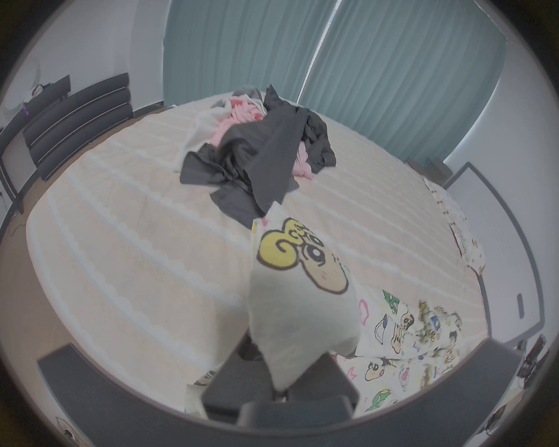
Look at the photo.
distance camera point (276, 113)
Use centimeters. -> Its depth is about 27.8 cm.
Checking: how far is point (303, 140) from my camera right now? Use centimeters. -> Looks like 37.0 cm.
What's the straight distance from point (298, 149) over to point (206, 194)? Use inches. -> It comes to 9.4 in.
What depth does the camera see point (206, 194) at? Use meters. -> It's roughly 0.243 m from the lens.
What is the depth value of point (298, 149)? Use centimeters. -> Around 34.4 cm.
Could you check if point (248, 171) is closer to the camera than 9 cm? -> no
